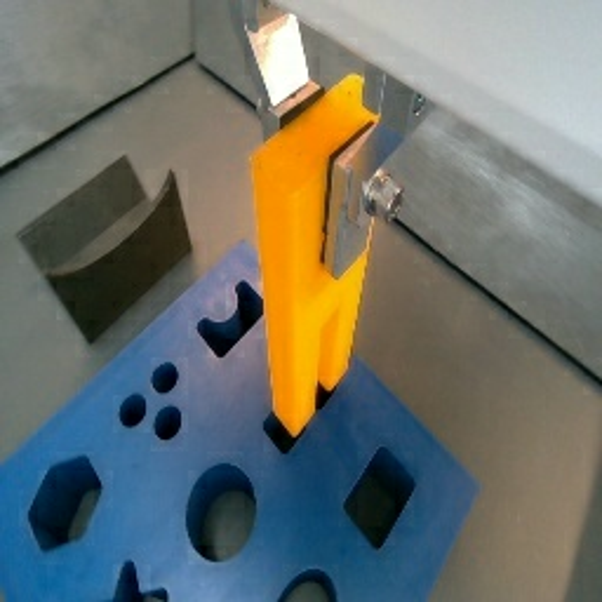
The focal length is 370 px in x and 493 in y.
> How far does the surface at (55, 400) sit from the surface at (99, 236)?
About 0.136 m
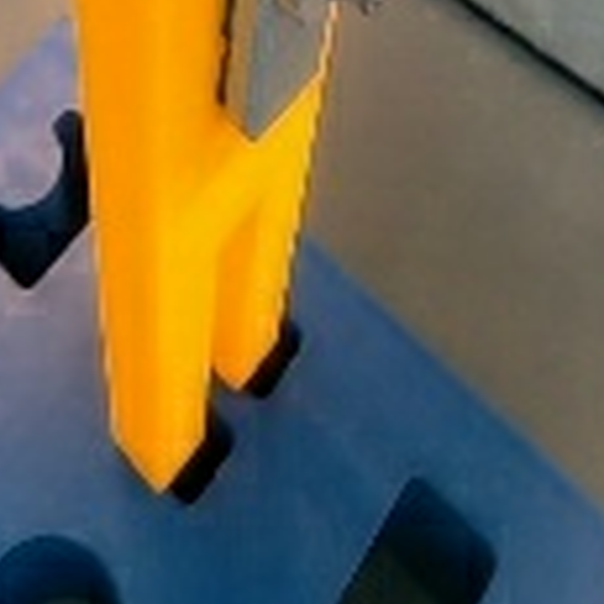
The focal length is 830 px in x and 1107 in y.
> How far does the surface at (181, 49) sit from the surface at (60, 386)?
About 0.137 m
